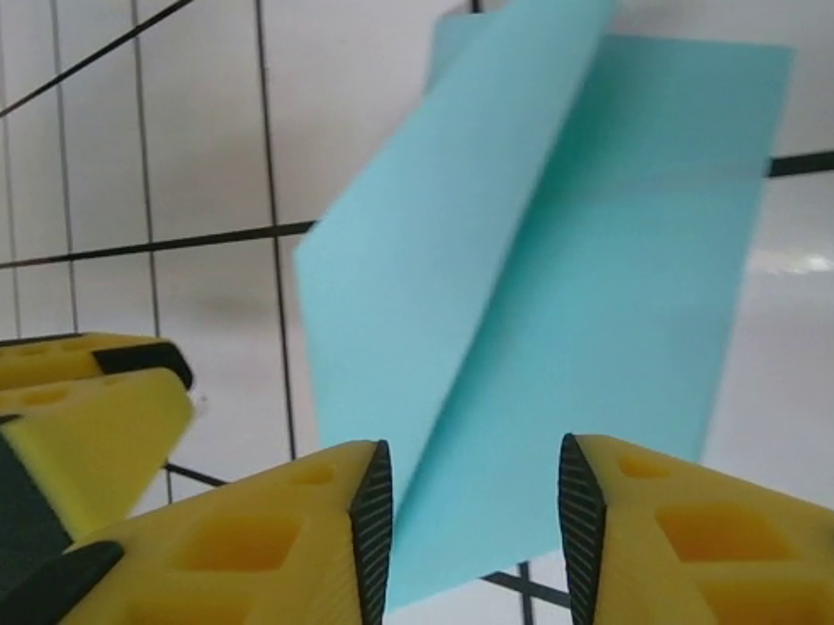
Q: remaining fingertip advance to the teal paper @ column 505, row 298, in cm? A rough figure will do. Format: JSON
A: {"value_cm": 8}
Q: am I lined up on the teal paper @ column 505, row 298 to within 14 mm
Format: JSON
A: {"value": false}
